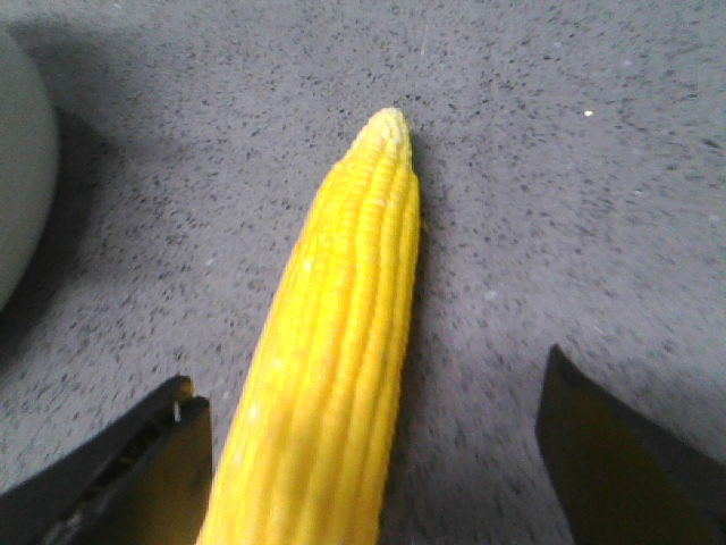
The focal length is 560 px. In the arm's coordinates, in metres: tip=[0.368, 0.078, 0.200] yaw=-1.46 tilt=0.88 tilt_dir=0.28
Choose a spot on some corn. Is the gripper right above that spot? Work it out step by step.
Corn: at (303, 464)
Spot straight below the gripper: (425, 473)
Offset right in the image ≈ -0.028 m
Offset up in the image ≈ -0.003 m
Image right, in the arm's axes = (cos(yaw), sin(yaw)) = (cos(-1.46), sin(-1.46)) = (0.111, -0.994)
Image up, in the arm's axes = (-sin(yaw), cos(yaw)) = (0.994, 0.111)
Move = offset right * image right + offset up * image up = -0.028 * (0.111, -0.994) + (-0.003) * (0.994, 0.111) = (-0.006, 0.027) m
Target = tip + move = (0.368, 0.078) + (-0.006, 0.027) = (0.362, 0.105) m
Distance to move = sqrt((-0.006)^2 + 0.027^2) = 0.028 m
Lined up (within 0.02 m)? 0.028 >= 0.02, so no
